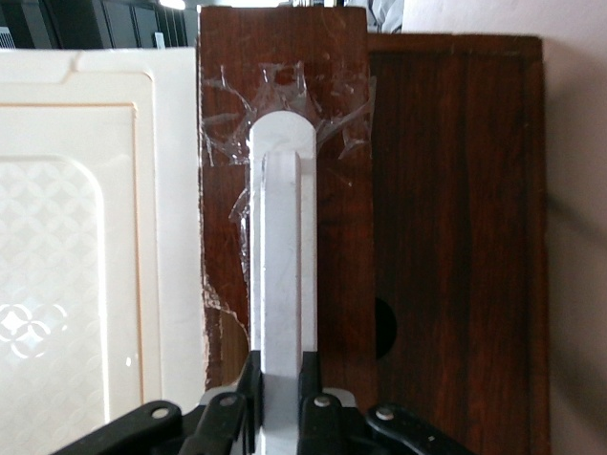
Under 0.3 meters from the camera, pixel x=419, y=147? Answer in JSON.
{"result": true}
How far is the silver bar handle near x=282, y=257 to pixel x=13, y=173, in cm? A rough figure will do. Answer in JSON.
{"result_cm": 19}
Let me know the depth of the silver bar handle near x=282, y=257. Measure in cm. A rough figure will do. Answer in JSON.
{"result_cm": 15}
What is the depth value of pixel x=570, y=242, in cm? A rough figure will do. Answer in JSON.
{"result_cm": 21}
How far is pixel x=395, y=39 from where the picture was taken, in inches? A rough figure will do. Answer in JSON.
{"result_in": 8}
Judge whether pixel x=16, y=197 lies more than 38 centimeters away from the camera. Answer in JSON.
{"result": false}
